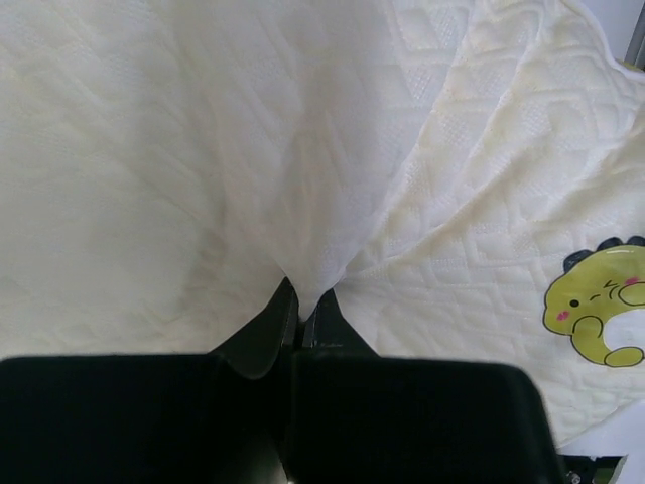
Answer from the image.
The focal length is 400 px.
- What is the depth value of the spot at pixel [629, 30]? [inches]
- I'd say 12.3 in.
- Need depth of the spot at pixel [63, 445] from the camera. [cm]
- Looks like 2.9 cm.
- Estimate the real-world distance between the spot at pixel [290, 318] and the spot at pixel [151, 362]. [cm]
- I get 7.2 cm.
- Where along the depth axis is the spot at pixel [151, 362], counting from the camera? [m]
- Roughly 0.033 m.
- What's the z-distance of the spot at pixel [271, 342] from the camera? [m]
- Somewhere near 0.086 m.
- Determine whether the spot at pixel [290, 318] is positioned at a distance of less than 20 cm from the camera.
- yep
